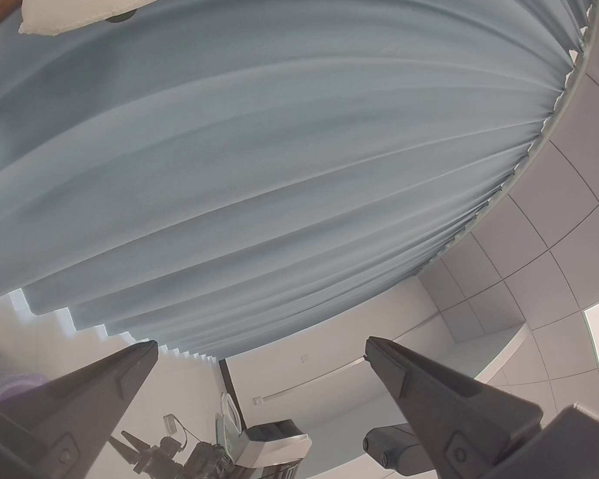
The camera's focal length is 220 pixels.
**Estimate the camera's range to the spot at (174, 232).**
463 millimetres

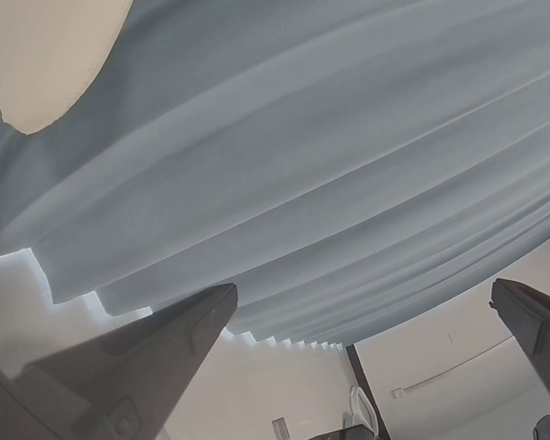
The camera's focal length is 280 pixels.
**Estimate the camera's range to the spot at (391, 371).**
2294 millimetres

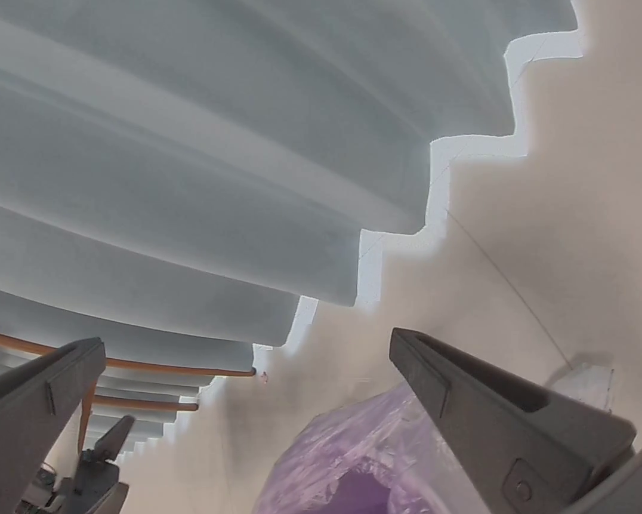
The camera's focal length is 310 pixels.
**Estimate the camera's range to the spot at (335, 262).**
532 millimetres

